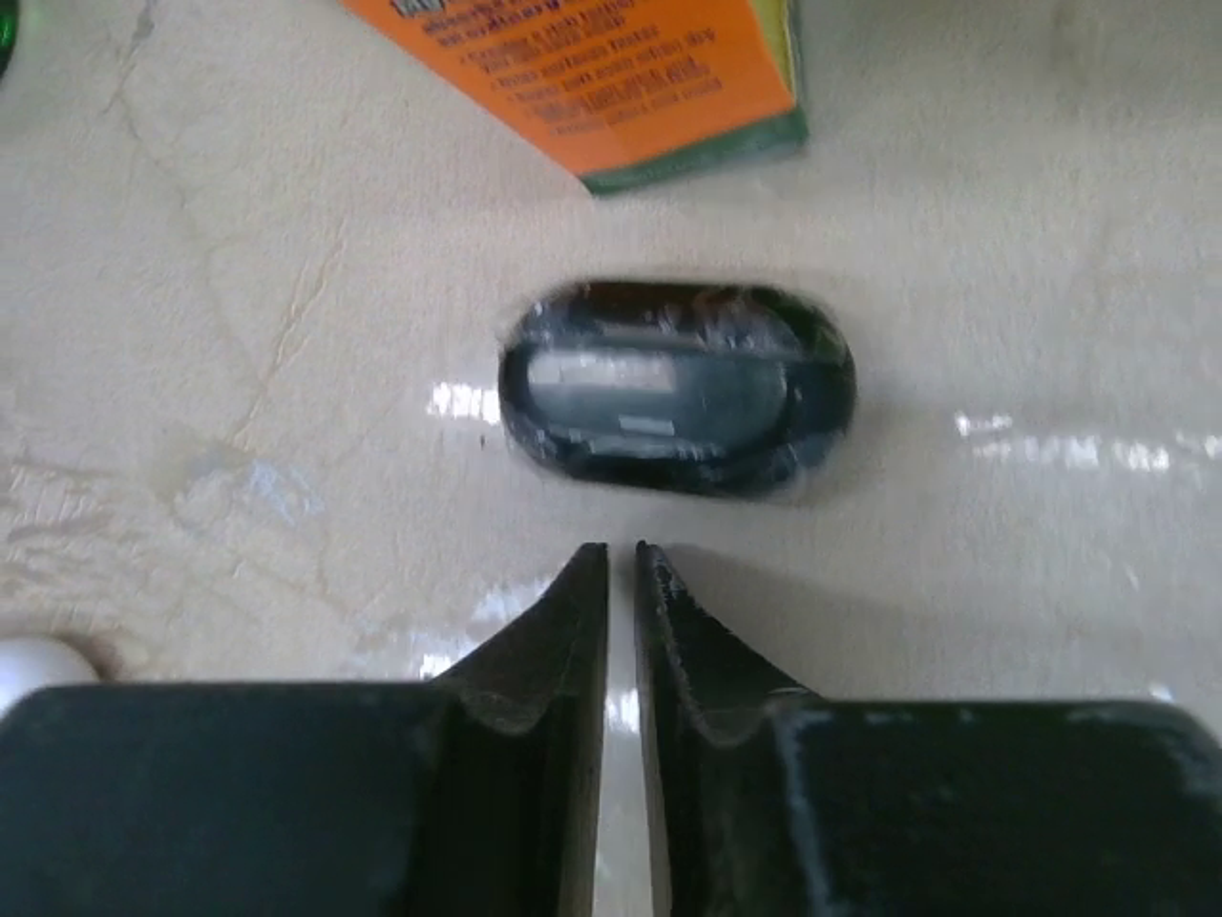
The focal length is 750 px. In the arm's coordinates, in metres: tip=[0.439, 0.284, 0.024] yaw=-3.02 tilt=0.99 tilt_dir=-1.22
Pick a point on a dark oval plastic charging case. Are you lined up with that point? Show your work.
Dark oval plastic charging case: pixel (669, 386)
Where the gripper would land if it went straight down: (619, 560)
Offset right in the image ≈ 0.016 m
Offset up in the image ≈ 0.030 m
Image right, in the arm's axes = (cos(yaw), sin(yaw)) = (cos(-3.02), sin(-3.02)) = (-0.993, -0.121)
Image up, in the arm's axes = (-sin(yaw), cos(yaw)) = (0.121, -0.993)
Move = offset right * image right + offset up * image up = 0.016 * (-0.993, -0.121) + 0.030 * (0.121, -0.993) = (-0.012, -0.032) m
Target = tip + move = (0.439, 0.284) + (-0.012, -0.032) = (0.427, 0.252) m
Length of the move = sqrt((-0.012)^2 + (-0.032)^2) = 0.034 m
Lined up (within 0.02 m)? 0.034 >= 0.02, so no
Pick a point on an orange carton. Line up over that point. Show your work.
Orange carton: pixel (634, 90)
Where the gripper would land if it went straight down: (619, 560)
Offset right in the image ≈ 0.015 m
Offset up in the image ≈ 0.075 m
Image right, in the arm's axes = (cos(yaw), sin(yaw)) = (cos(-3.02), sin(-3.02)) = (-0.993, -0.121)
Image up, in the arm's axes = (-sin(yaw), cos(yaw)) = (0.121, -0.993)
Move = offset right * image right + offset up * image up = 0.015 * (-0.993, -0.121) + 0.075 * (0.121, -0.993) = (-0.006, -0.076) m
Target = tip + move = (0.439, 0.284) + (-0.006, -0.076) = (0.433, 0.208) m
Length of the move = sqrt((-0.006)^2 + (-0.076)^2) = 0.076 m
Lined up already (within 0.02 m)? 0.076 >= 0.02, so no
